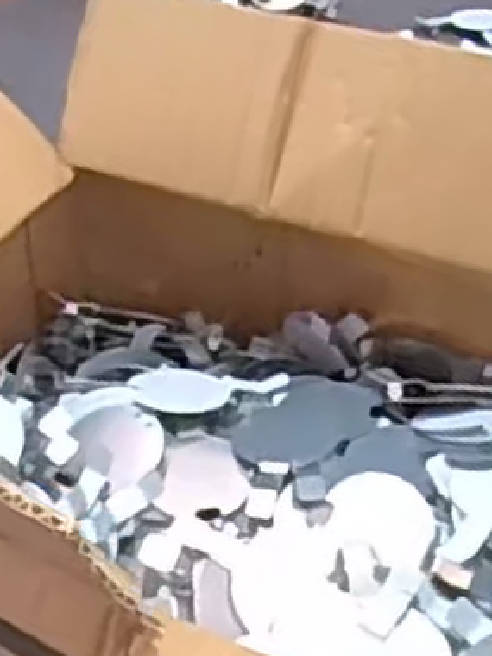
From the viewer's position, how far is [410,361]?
719mm

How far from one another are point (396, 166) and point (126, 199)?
0.549 feet

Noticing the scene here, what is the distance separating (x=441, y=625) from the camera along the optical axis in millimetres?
545

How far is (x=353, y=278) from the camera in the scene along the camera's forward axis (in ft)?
2.28

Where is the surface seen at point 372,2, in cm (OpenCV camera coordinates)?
(12.5, -32.6, 123.4)

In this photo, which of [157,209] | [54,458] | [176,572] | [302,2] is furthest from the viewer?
[302,2]

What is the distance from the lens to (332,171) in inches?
24.28

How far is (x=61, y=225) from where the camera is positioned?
0.70 m

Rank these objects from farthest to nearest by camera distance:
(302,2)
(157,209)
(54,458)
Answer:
(302,2), (157,209), (54,458)

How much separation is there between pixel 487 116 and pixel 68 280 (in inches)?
10.38

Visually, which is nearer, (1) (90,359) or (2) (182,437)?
(2) (182,437)

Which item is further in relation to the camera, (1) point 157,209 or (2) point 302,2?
(2) point 302,2

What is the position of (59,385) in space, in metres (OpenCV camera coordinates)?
(-0.108, 0.034, 0.698)

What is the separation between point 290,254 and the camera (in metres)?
0.71

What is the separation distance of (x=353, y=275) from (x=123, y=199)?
0.452 ft

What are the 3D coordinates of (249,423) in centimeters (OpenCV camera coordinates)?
(0.2, 5.2, 65.7)

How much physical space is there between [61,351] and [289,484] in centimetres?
20.2

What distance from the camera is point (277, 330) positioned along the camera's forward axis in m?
0.74

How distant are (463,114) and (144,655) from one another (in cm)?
30.1

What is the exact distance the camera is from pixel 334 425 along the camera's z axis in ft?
2.14

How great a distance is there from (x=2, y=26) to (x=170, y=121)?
0.75 meters

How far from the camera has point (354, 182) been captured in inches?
24.11

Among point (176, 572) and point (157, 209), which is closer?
point (176, 572)
